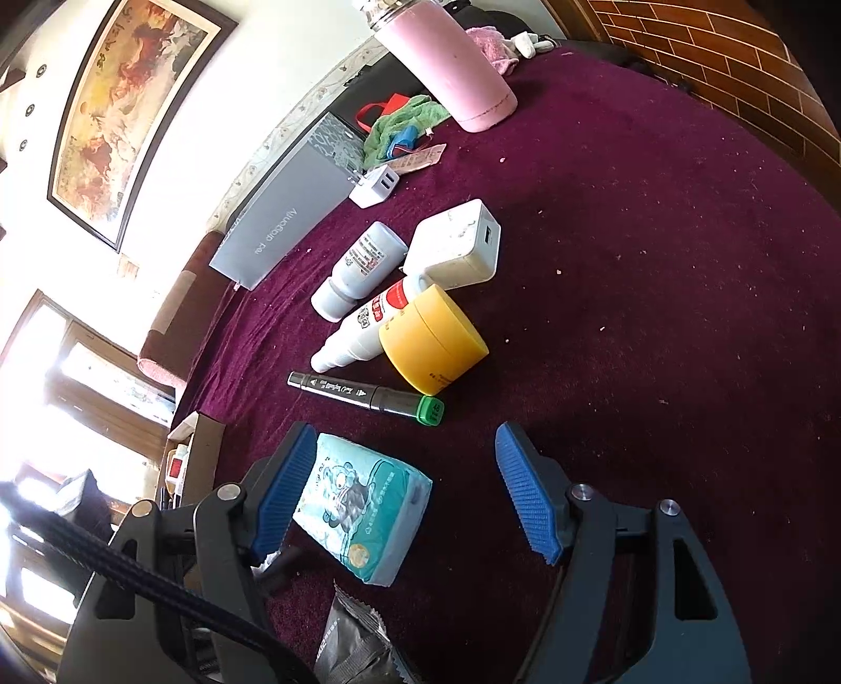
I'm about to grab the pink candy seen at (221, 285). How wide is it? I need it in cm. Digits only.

pink candy not visible

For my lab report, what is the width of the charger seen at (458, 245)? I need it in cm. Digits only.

5.8

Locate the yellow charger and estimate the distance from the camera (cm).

not found

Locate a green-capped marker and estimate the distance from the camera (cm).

(368, 392), 16.1 cm

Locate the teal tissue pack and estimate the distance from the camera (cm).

(363, 505), 11.9 cm

